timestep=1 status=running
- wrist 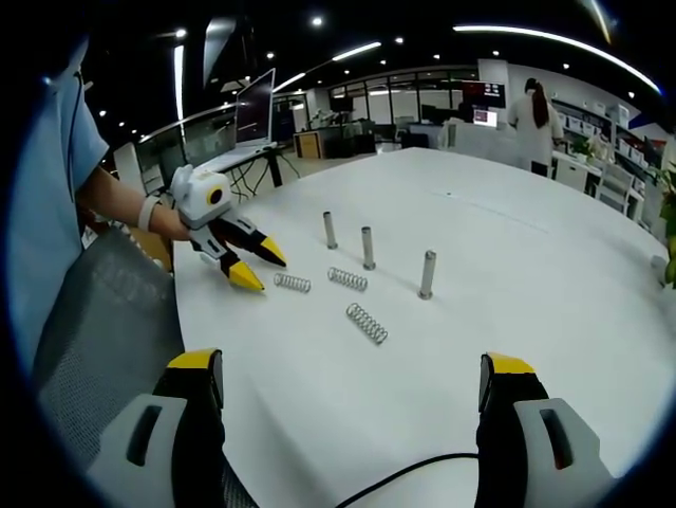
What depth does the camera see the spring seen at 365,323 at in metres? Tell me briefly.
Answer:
I'd say 0.22 meters.
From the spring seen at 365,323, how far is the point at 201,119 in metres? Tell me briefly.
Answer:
My estimate is 6.54 meters.
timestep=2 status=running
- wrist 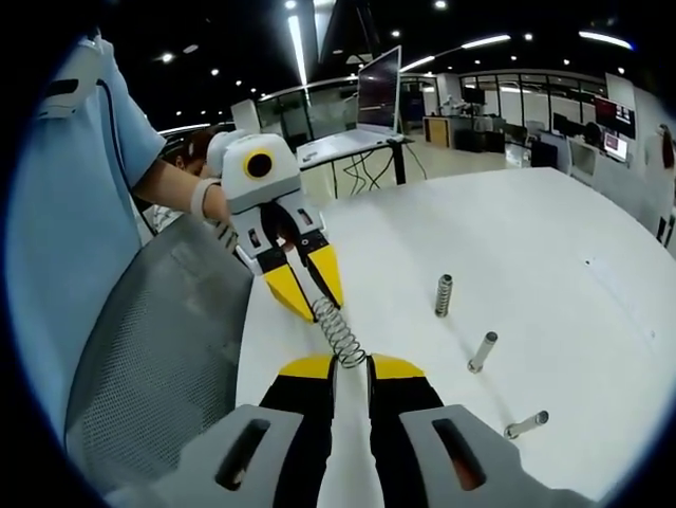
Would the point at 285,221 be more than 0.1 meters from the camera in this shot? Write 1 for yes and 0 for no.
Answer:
1
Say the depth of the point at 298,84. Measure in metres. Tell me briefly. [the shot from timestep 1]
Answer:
That's 4.73 meters.
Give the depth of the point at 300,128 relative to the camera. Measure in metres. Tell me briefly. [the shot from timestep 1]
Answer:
5.33 meters or so.
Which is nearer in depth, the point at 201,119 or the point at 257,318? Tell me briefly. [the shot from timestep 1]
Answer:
That would be the point at 257,318.
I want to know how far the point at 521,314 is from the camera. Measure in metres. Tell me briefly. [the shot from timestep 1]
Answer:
Approximately 0.19 meters.
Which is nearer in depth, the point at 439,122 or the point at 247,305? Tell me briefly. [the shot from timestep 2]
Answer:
The point at 247,305 is nearer the lens.
